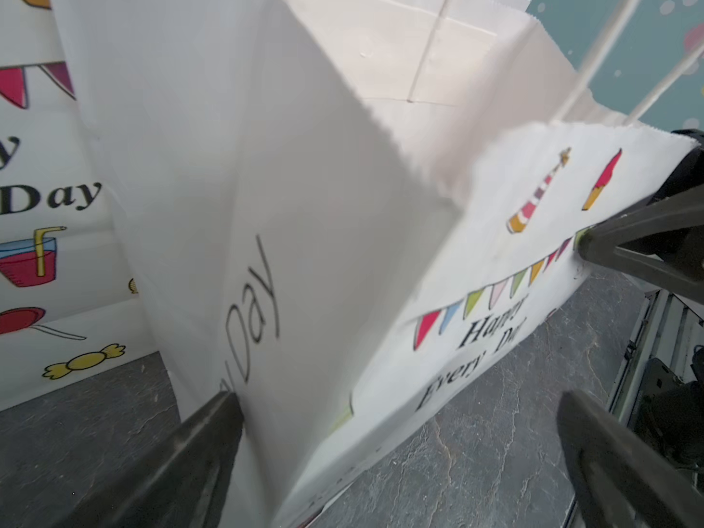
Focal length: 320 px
[request] Estimate the distance between the fingertips and the bag seen at (34, 310). Round it. Answer in a sentence.
[reply] The distance separating the bag seen at (34, 310) from the fingertips is 20 cm.
